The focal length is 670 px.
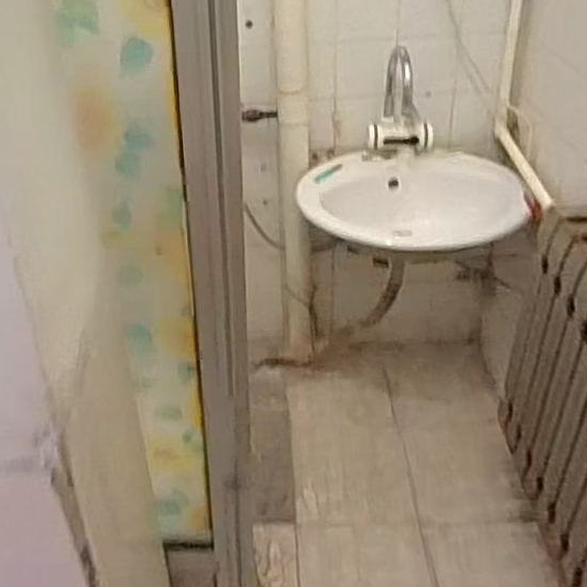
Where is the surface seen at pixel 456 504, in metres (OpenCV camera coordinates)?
(0.417, 0.543, 1.971)

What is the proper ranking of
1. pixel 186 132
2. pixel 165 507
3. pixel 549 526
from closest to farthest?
pixel 186 132 < pixel 165 507 < pixel 549 526

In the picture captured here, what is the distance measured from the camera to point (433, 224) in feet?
6.254

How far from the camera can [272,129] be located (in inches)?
72.31

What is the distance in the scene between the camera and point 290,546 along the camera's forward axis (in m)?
1.881

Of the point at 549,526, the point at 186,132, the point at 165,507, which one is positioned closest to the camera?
the point at 186,132

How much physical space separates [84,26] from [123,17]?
0.030 metres

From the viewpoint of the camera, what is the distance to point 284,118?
1772mm

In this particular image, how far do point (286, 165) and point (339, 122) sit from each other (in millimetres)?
195

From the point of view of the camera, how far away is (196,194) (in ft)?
1.729

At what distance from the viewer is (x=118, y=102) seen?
0.484 meters

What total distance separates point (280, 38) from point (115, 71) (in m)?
1.258

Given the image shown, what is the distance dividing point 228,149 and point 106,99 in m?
0.102

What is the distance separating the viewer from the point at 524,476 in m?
1.678

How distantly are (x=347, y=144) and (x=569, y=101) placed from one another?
62.4cm

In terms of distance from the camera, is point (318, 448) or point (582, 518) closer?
point (582, 518)

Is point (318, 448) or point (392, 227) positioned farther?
point (318, 448)

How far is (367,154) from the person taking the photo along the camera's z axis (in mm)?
1895

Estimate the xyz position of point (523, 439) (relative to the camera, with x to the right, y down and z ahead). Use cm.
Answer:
(50.6, 31.3, 167.6)

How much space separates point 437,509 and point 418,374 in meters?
0.508

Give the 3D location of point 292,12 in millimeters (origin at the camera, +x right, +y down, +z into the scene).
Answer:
(-1, -709, 1605)

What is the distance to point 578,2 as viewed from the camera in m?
1.434

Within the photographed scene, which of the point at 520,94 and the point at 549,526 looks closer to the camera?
the point at 549,526
